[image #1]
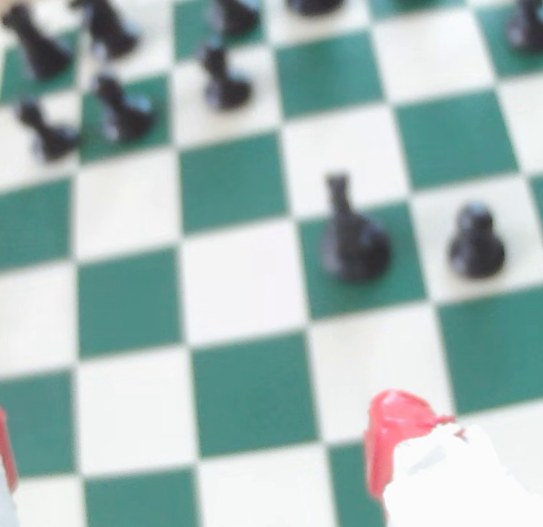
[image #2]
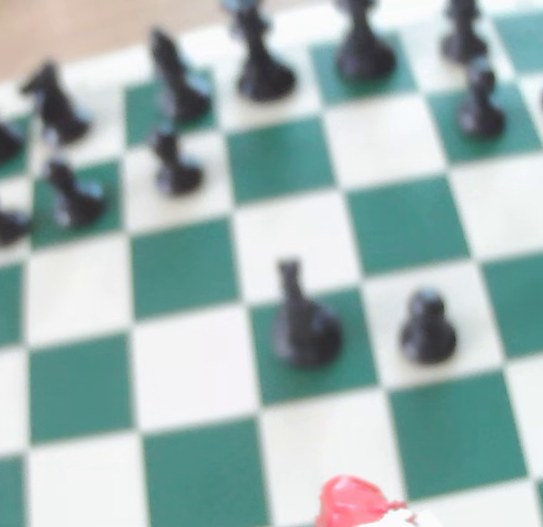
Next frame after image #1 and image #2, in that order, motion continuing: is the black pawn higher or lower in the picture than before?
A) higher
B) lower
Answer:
B) lower
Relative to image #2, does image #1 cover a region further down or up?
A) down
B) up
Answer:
A) down
